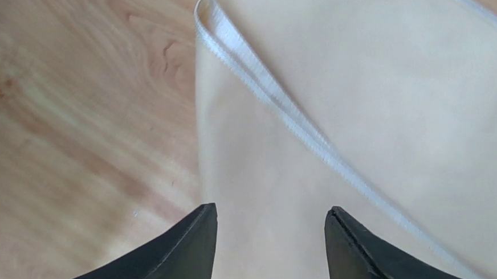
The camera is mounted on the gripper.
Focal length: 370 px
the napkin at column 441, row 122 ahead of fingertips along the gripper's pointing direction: 11 cm
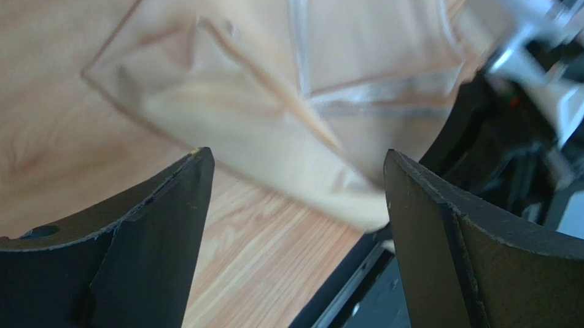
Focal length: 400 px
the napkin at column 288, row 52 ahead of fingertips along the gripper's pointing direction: 10 cm
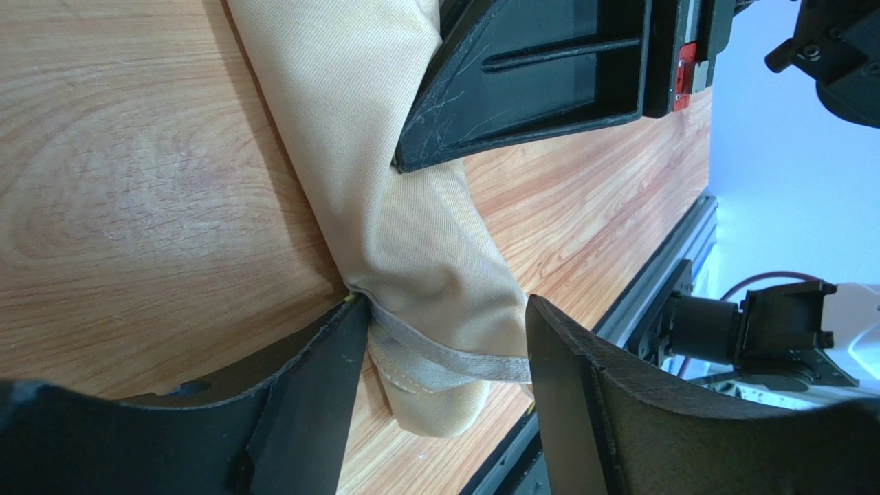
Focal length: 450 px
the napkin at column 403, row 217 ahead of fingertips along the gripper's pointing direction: 1 cm
